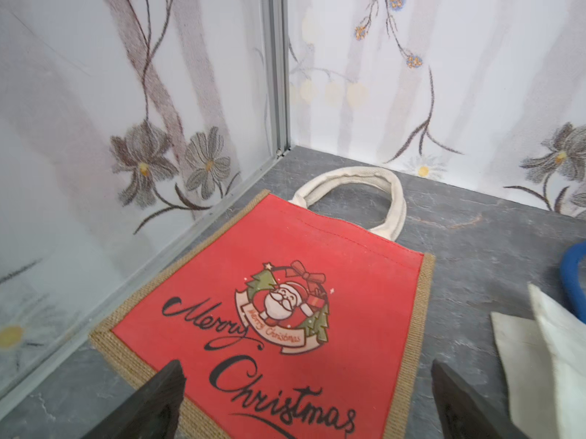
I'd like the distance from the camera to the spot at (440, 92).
0.38 meters
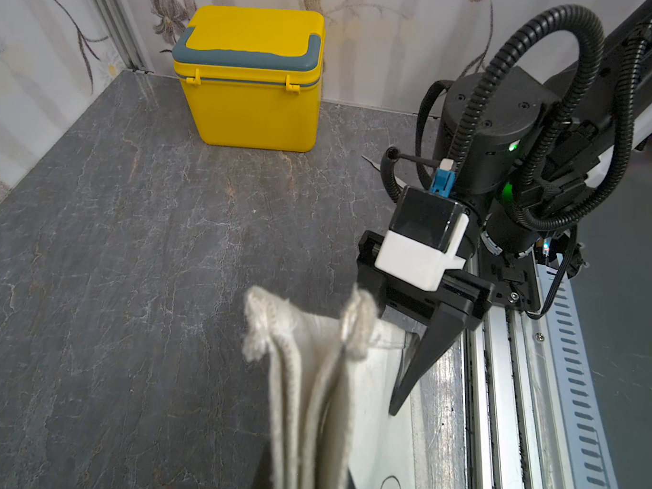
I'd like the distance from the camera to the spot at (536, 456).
0.35 meters
